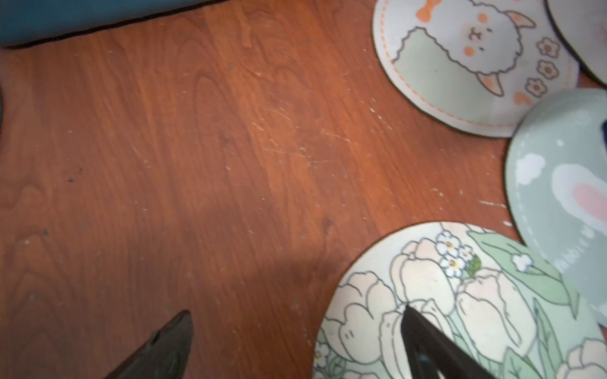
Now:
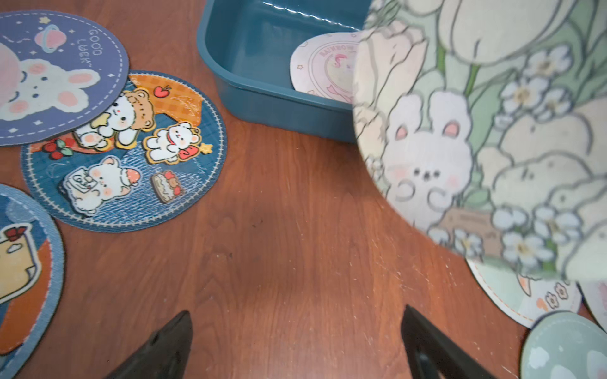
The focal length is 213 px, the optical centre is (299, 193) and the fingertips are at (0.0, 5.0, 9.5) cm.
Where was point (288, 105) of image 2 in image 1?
out of view
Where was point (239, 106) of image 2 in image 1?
out of view
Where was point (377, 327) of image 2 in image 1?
[286, 231]
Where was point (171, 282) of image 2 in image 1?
out of view
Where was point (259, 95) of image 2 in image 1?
out of view
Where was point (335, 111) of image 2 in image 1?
out of view
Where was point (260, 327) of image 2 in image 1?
[113, 303]
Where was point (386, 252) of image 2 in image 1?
[278, 130]
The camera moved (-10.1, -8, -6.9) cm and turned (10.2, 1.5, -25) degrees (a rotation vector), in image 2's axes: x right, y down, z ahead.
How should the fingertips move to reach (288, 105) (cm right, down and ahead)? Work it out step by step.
Match in image 1: out of view, so can't triangulate
Estimated depth ~ 21.0 cm
Right of the camera ~ -1.1 cm
Down from the camera ~ -8.2 cm
From the fingertips = (right, down, depth) - fingertips = (-1.1, -8.2, 21.0) - (0.0, 5.0, 9.5) = (-1.1, -13.2, 11.5) cm
Between the fingers? no
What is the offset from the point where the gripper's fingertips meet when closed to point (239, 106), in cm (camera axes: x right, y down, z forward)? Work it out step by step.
Match in image 1: out of view, so can't triangulate
Estimated depth ~ 22.4 cm
Right of the camera ~ -6.3 cm
Down from the camera ~ -8.6 cm
From the fingertips = (right, down, depth) - fingertips = (-6.3, -8.6, 22.4) - (0.0, 5.0, 9.5) = (-6.3, -13.6, 12.9) cm
Between the fingers? no
